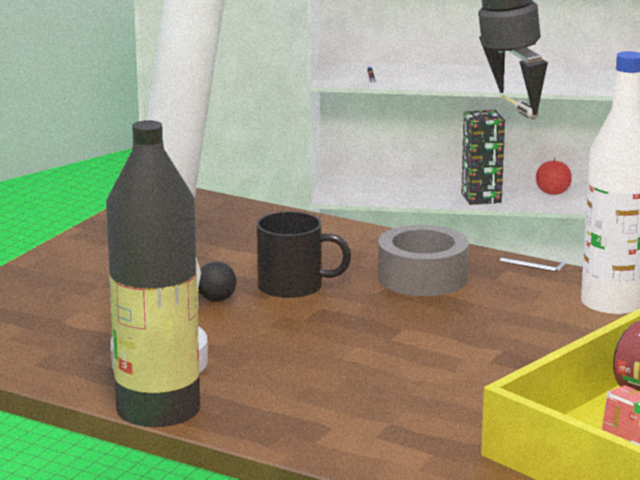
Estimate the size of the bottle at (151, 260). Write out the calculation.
Real size ≈ 31.6 cm
Edge pixels: (147, 120), (157, 426)
Apparent size = √((157 − 147)² + (426 − 120)²) = 306 px
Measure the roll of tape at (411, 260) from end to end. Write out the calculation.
Real size ≈ 10.6 cm
Edge pixels: (378, 260), (467, 260)
Apparent size = 467 − 378 = 89 px
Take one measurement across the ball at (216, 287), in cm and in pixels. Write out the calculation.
Real size ≈ 4.7 cm
Edge pixels: (214, 301), (220, 262)
Apparent size = √((220 − 214)² + (301 − 262)²) = 39 px
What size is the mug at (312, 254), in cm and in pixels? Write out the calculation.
Real size ≈ 11.0 cm
Edge pixels: (257, 254), (350, 254)
Apparent size = 350 − 257 = 93 px
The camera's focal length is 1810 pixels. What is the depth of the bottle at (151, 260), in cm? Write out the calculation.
Distance = focal length × real size / apparent size = 1810 × 31.6 / 306 = 186.9 cm
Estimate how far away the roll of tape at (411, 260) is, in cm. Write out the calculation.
Distance = focal length × real size / apparent size = 1810 × 10.6 / 89 = 215.6 cm
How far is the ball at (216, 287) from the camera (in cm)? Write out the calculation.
Distance = focal length × real size / apparent size = 1810 × 4.7 / 39 = 218.1 cm
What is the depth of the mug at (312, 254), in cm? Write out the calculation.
Distance = focal length × real size / apparent size = 1810 × 11.0 / 93 = 214.1 cm
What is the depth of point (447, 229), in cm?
221.5
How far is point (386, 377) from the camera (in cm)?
195.0
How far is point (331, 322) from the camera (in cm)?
208.0
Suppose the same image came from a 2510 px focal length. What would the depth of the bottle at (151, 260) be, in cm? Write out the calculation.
Distance = focal length × real size / apparent size = 2510 × 31.6 / 306 = 259.2 cm
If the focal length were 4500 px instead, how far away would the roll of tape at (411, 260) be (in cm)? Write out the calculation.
Distance = focal length × real size / apparent size = 4500 × 10.6 / 89 = 536.0 cm
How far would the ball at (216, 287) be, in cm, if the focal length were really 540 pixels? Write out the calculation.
Distance = focal length × real size / apparent size = 540 × 4.7 / 39 = 65.1 cm
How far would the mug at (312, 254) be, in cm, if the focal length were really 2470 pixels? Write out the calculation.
Distance = focal length × real size / apparent size = 2470 × 11.0 / 93 = 292.2 cm
